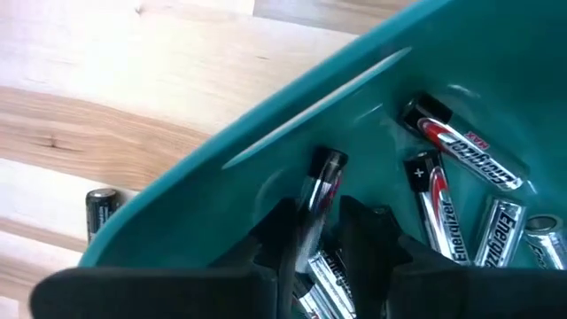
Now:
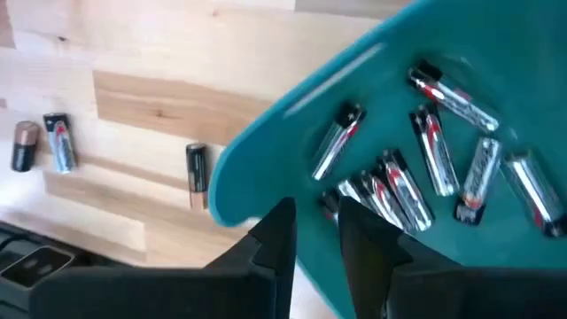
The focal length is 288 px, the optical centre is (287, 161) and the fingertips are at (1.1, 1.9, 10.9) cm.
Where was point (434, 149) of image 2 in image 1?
[439, 212]
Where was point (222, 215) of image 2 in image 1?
out of view
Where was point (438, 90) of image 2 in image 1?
[445, 134]
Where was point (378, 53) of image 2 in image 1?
[370, 80]
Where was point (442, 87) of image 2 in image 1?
[451, 130]
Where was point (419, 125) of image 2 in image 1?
[419, 179]
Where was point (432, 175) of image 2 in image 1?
[436, 247]
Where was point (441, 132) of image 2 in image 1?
[448, 190]
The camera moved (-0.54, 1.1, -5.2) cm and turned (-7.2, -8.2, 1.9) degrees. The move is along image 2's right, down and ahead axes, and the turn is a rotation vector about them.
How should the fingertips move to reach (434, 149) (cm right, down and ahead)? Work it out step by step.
Match in image 1: (439, 212)
Lens distortion: small
Corrected for the turn = (439, 212) rotated by (7.2, 8.2, -1.9) degrees = (495, 172)
Disparity in x = 495 - 434 = 61 px
Pixels from centre = 495 - 287 = 208 px
Depth = (focal length · move right - pixels from centre · move ahead) / disparity = (288 · (-0.54) - 208 · (-5.2)) / 61 = (-155.52 - (-1081.6)) / 61 = 926.08 / 61 = 15.2 cm
Right of the camera = (x - centre x) · depth / focal length = (434 - 287) · 15.2 / 288 = 7.8 cm
Down from the camera = (y - centre y) · depth / focal length = (149 - 161) · 15.2 / 288 = -0.6 cm
From the fingertips = (right, down, depth) - fingertips = (7.8, -0.6, 15.2) - (1.1, 1.9, 10.9) = (6.7, -2.5, 4.3) cm
Between the fingers? no
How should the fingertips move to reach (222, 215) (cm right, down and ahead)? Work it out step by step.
Match in image 1: out of view, so can't triangulate
Depth by eye ≈ 12.4 cm
Right of the camera = (x - centre x) · depth / focal length = (222 - 287) · 12.4 / 288 = -2.8 cm
Down from the camera = (y - centre y) · depth / focal length = (215 - 161) · 12.4 / 288 = 2.3 cm
From the fingertips = (right, down, depth) - fingertips = (-2.8, 2.3, 12.4) - (1.1, 1.9, 10.9) = (-3.9, 0.4, 1.5) cm
Between the fingers? maybe
